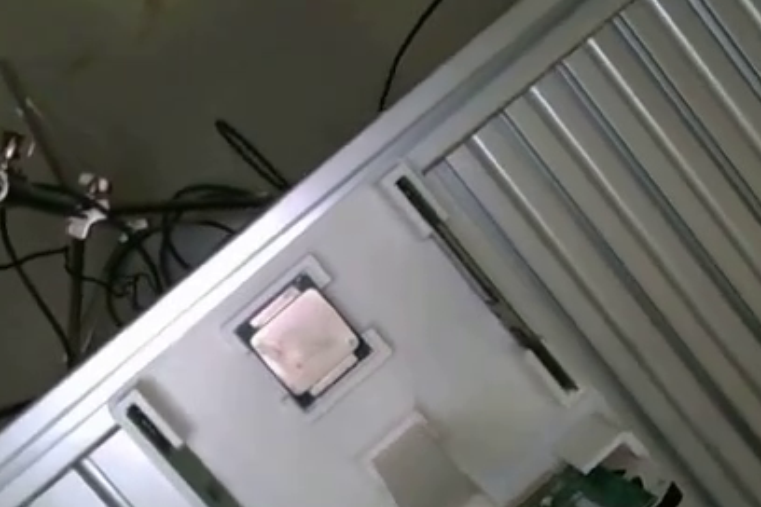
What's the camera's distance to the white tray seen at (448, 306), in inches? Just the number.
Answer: 15
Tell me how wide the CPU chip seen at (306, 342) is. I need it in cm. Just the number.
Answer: 5
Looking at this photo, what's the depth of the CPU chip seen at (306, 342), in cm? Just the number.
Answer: 36
